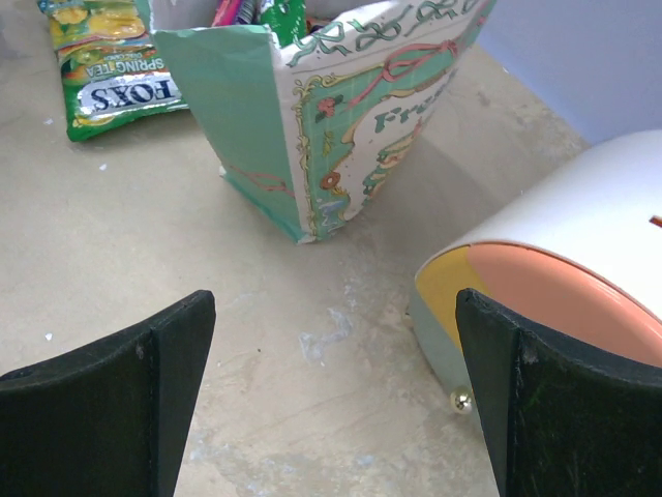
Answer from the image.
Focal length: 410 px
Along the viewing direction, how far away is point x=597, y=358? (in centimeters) Somewhere near 8.3 cm.
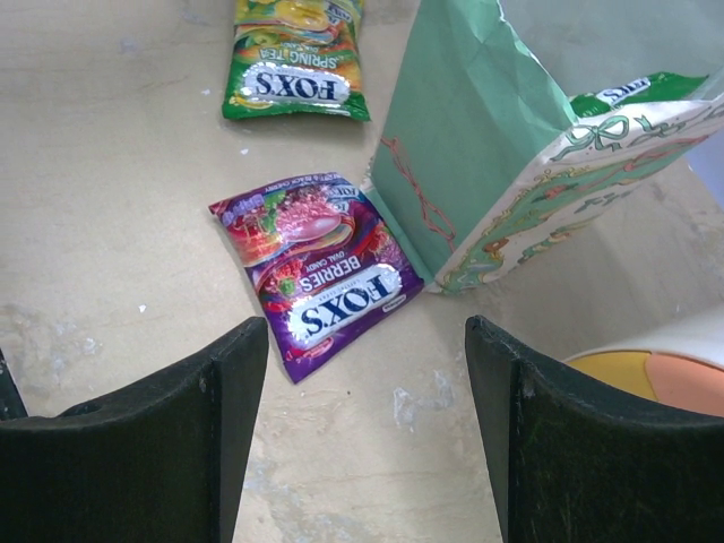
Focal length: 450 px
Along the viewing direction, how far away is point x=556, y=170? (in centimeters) Somewhere near 20.3 cm.
